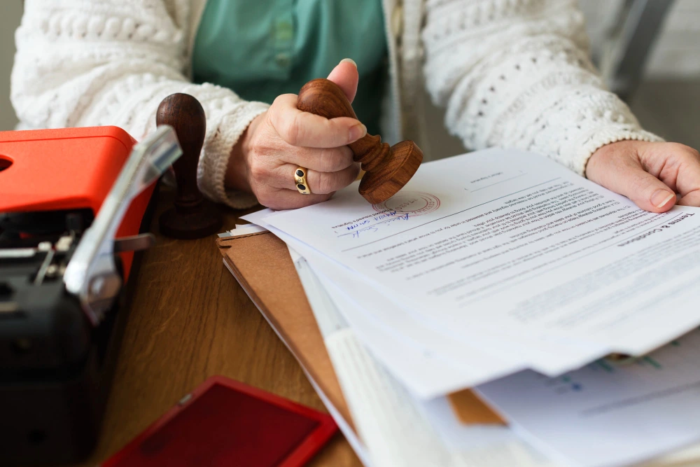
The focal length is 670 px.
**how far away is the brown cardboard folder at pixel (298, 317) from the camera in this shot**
432 millimetres.

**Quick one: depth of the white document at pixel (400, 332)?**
385 millimetres.

